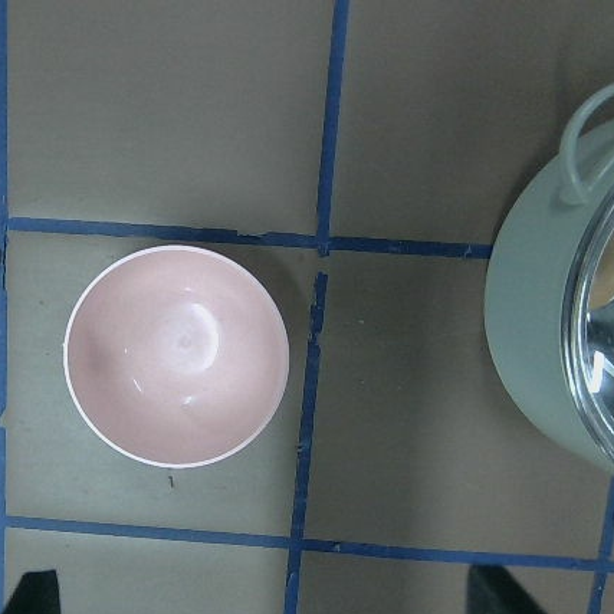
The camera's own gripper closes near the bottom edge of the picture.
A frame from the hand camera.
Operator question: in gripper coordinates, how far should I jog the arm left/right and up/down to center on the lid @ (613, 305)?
right: 25.9 centimetres, up: 5.5 centimetres
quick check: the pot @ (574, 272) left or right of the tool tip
right
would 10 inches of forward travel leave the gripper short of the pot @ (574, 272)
no
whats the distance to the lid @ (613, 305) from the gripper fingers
39.2 centimetres
